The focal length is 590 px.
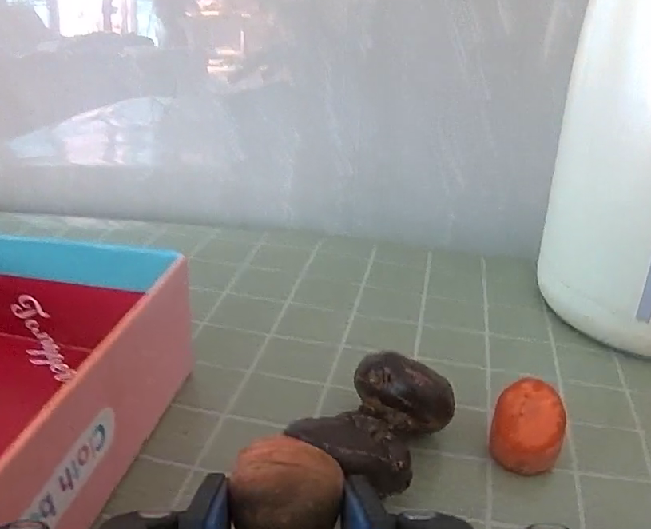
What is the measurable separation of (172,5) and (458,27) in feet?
0.68

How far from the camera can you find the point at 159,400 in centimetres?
22.6

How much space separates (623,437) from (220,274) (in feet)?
0.79

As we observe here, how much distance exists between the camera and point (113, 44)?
0.43 metres

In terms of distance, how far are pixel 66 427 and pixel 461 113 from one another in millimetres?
331

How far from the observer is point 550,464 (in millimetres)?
208

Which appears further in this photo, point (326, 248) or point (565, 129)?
point (326, 248)

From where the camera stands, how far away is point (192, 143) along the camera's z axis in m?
0.45

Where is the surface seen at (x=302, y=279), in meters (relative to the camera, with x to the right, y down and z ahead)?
(-0.014, 0.009, 0.351)

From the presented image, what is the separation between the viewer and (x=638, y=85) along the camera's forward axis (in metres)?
0.25

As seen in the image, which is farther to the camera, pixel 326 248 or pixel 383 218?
pixel 383 218

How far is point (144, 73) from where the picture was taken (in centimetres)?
43.7

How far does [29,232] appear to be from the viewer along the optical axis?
1.347ft

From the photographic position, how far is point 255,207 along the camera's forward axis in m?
0.46

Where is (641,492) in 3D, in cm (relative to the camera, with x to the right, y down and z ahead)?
(12.7, 8.5, 19.9)

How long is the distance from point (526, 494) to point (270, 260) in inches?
8.67

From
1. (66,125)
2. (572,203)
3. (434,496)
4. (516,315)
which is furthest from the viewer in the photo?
(66,125)

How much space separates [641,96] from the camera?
0.25 metres

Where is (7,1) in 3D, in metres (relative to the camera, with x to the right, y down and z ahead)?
(-0.271, -0.243, 0.435)

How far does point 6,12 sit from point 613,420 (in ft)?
1.77

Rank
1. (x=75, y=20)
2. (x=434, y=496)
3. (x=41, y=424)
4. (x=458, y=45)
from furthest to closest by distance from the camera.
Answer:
(x=75, y=20) > (x=458, y=45) > (x=434, y=496) > (x=41, y=424)

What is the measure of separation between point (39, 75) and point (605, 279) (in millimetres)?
458

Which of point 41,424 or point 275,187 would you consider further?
point 275,187
